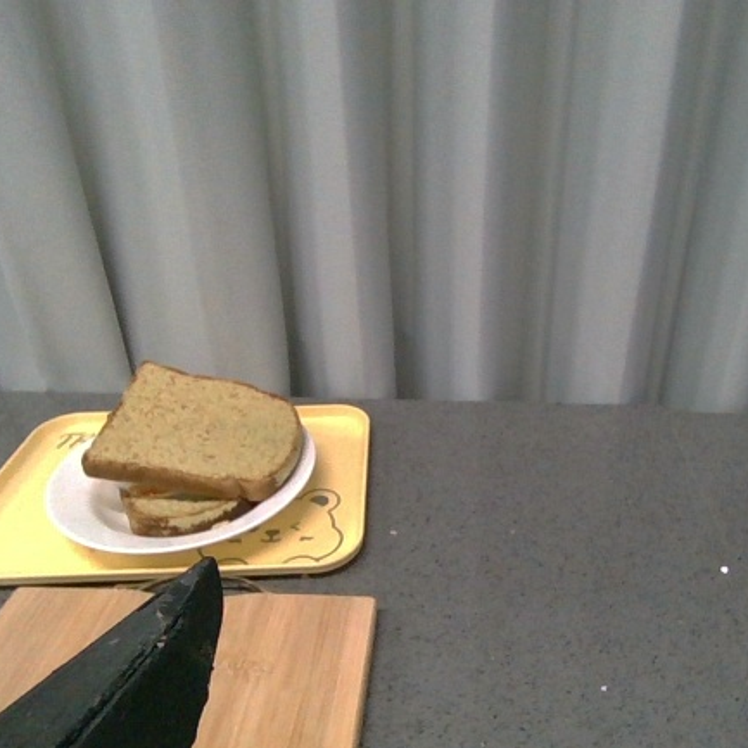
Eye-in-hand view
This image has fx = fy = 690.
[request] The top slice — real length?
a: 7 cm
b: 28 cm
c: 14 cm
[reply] c
